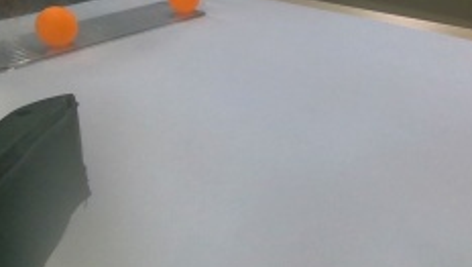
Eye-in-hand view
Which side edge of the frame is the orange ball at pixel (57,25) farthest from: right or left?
right

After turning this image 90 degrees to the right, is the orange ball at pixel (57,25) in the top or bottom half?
top

